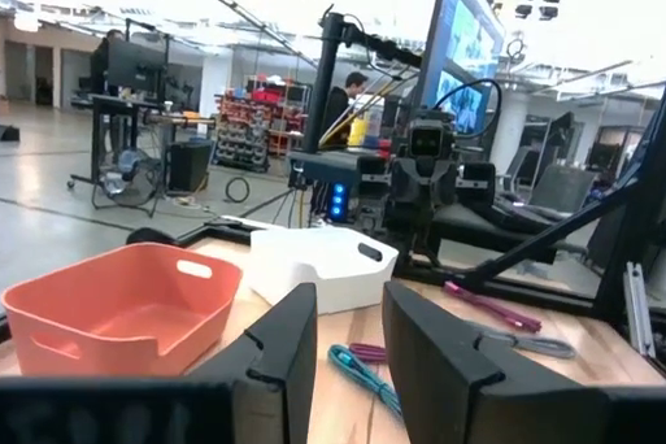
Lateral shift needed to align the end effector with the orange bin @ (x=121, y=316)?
21 centimeters to the left
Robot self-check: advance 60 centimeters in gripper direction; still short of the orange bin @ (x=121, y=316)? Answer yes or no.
No
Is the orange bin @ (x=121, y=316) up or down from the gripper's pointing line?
Down
